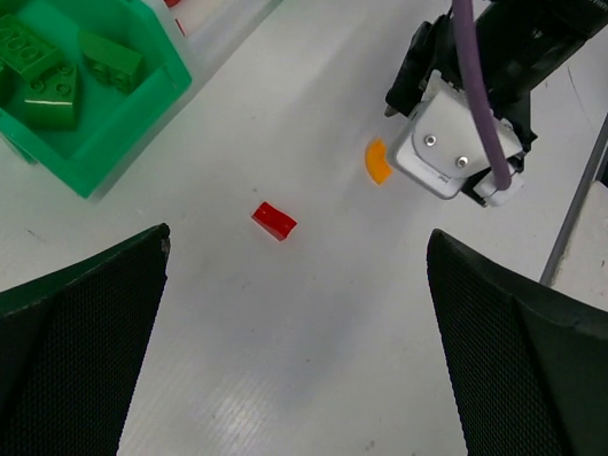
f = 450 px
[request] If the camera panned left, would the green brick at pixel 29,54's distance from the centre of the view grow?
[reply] No
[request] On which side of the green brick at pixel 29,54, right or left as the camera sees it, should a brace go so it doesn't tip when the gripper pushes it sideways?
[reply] Left
